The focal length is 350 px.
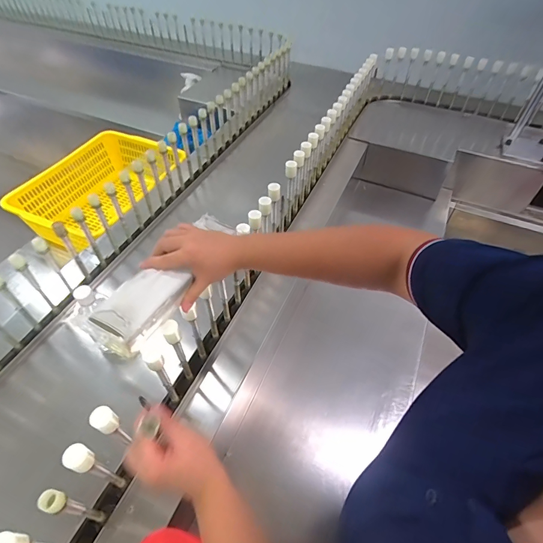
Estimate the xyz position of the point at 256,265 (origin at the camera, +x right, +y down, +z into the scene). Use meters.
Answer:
(-0.022, -0.009, 0.503)

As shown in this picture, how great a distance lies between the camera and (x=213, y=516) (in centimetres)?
39.8

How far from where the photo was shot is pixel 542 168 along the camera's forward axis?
120.0 cm

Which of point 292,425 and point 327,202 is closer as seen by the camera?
point 292,425

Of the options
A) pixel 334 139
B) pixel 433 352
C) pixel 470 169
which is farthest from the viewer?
pixel 470 169

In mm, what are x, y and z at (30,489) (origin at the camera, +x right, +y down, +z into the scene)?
(-520, 471, 761)

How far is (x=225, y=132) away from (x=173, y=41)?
79.7cm

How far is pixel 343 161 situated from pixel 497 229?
2.146 ft

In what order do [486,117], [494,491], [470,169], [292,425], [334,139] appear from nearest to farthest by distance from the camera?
[494,491], [292,425], [334,139], [470,169], [486,117]

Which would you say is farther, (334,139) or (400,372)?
(334,139)

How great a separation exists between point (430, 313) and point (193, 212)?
0.83 meters

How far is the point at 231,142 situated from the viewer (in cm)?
118.8

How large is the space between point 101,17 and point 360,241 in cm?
184.3

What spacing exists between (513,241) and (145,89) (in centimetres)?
191.4

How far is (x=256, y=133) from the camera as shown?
1340 mm

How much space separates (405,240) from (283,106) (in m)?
1.15

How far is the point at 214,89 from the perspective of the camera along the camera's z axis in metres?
1.59

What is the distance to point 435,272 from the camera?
0.41 metres

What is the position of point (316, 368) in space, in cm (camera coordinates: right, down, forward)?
(11.9, 25.7, 93.7)

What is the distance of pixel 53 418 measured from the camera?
32.48 inches

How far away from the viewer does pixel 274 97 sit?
1374 mm

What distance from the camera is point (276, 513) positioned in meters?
0.76

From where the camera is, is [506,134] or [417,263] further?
[506,134]
